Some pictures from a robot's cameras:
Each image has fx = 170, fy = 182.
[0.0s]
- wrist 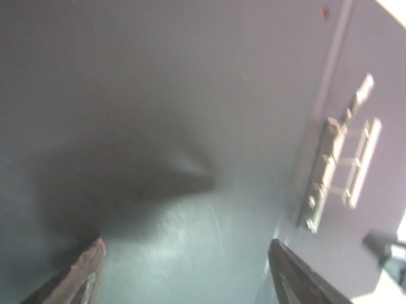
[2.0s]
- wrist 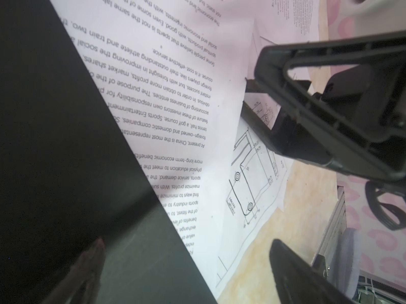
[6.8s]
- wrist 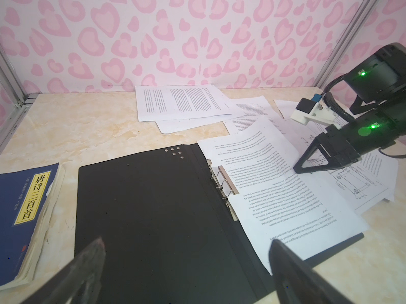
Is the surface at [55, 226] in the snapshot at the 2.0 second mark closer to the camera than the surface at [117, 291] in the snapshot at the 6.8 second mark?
Yes
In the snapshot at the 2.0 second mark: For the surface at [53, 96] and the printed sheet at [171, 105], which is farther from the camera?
printed sheet at [171, 105]
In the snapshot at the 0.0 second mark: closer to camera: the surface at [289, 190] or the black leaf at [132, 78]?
black leaf at [132, 78]
